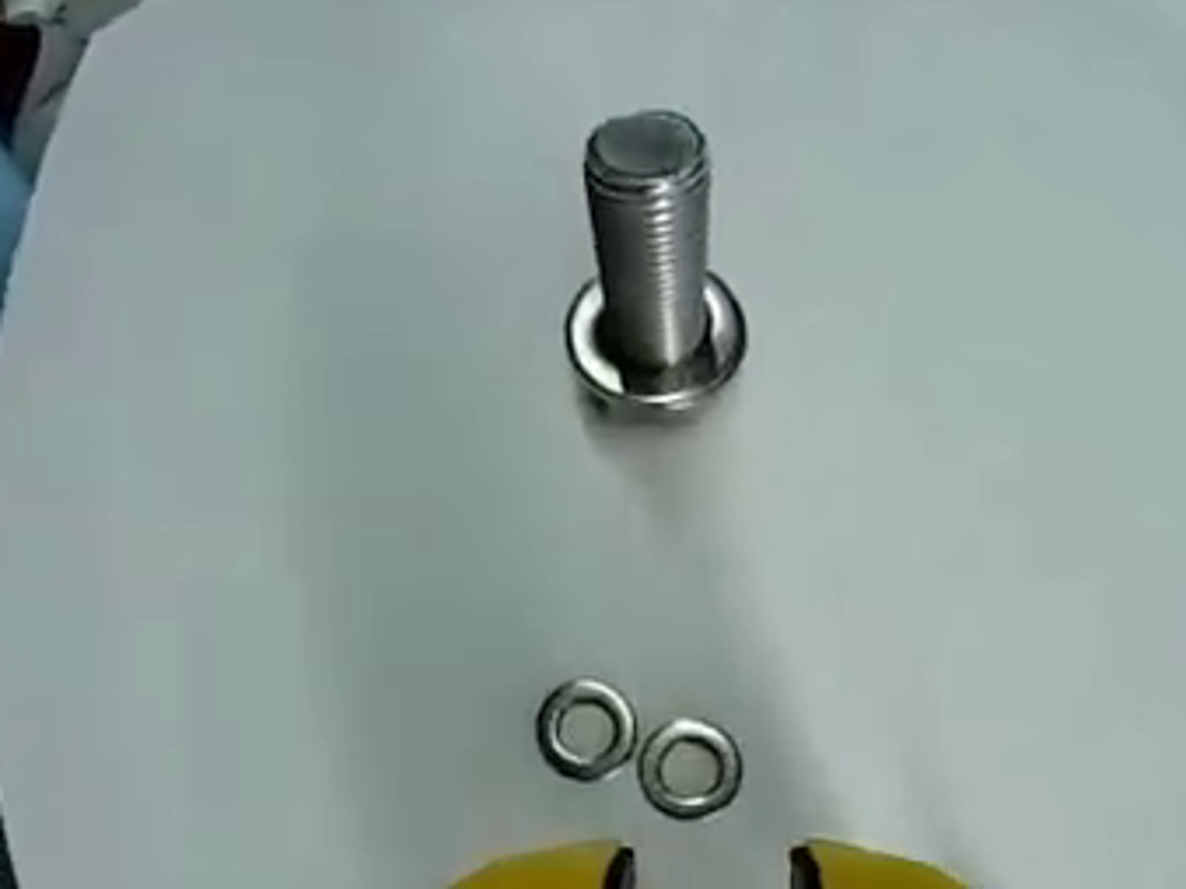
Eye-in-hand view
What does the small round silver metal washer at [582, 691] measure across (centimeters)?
1.9 centimeters.
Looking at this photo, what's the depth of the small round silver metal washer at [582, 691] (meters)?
0.138 meters.
